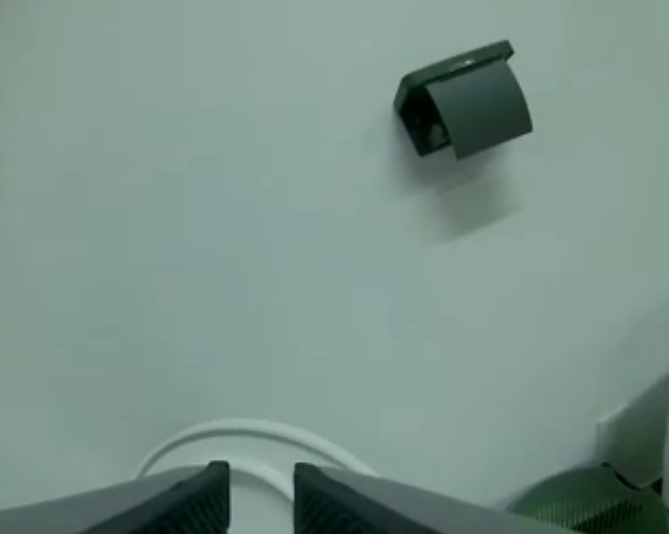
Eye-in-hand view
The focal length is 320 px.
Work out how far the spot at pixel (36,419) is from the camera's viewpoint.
It's roughly 54.7cm from the lens.
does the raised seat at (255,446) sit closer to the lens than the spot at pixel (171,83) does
yes
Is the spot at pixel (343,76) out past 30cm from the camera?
yes
